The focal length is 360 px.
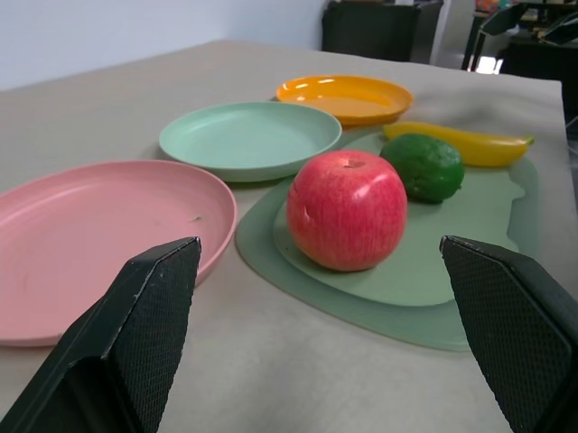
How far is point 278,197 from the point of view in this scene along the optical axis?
0.307 metres

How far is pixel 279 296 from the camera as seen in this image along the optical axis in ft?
0.727

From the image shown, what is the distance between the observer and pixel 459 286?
0.294 feet

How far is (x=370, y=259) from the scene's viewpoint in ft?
0.712

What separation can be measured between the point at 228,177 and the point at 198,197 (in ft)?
0.110

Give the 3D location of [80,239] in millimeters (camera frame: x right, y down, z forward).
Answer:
(-154, 16, 260)

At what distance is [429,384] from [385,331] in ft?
0.113

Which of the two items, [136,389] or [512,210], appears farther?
[512,210]

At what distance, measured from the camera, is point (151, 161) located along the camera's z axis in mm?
322

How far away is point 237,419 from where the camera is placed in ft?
0.529

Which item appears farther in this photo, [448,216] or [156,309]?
[448,216]

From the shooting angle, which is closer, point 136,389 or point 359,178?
point 136,389

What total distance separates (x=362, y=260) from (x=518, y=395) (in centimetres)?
14.9

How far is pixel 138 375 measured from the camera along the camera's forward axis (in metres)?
0.065

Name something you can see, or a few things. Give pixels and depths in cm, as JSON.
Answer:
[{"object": "apple", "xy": [347, 208], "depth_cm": 19.9}]

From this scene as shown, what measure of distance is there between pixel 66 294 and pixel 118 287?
18.4 cm

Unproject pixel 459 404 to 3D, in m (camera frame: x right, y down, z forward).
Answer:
(0.081, 0.089, 0.167)

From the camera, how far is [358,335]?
19.8cm
